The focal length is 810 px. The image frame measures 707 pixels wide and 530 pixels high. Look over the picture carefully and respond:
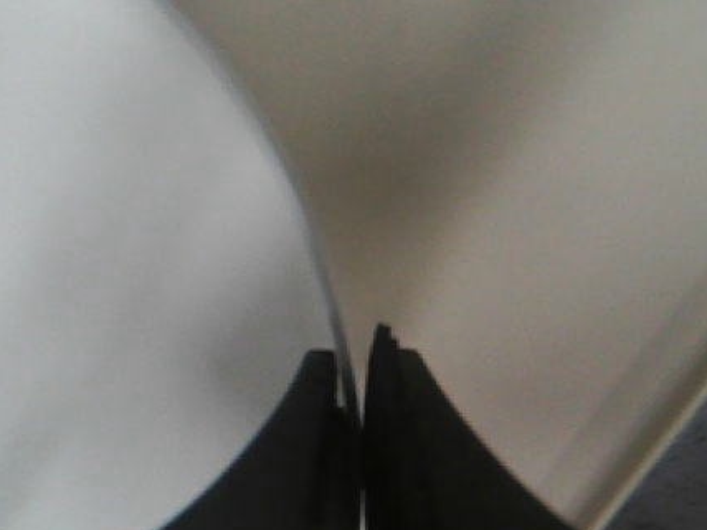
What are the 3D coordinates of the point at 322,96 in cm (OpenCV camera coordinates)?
(-0.9, -5.2, 24.8)

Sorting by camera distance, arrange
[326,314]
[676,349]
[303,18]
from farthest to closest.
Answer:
[303,18] → [676,349] → [326,314]

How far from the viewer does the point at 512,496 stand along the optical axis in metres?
0.078

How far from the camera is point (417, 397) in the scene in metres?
0.100

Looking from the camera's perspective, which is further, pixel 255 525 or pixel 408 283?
pixel 408 283

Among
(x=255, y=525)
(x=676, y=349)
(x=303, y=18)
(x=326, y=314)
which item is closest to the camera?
(x=255, y=525)

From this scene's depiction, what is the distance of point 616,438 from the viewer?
23.2 centimetres

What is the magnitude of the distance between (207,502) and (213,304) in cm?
9.3

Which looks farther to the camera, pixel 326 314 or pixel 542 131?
pixel 542 131

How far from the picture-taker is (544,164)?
0.234 metres

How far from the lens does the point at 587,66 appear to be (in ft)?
0.761

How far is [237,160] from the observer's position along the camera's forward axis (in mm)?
160

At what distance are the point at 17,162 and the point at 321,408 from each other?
10.9 cm

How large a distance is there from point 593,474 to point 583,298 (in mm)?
50

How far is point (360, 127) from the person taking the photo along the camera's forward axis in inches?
9.67

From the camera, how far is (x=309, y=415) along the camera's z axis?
0.319 ft

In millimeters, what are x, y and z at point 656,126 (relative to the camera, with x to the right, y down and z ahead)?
(86, -39, 228)

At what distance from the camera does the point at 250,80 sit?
0.832 ft

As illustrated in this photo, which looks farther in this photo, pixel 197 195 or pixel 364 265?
pixel 364 265

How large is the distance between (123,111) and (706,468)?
0.181 metres

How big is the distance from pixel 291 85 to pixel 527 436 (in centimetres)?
12.7

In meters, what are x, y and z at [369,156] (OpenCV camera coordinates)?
(0.005, -0.033, 0.245)

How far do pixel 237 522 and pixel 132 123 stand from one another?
11.2 cm
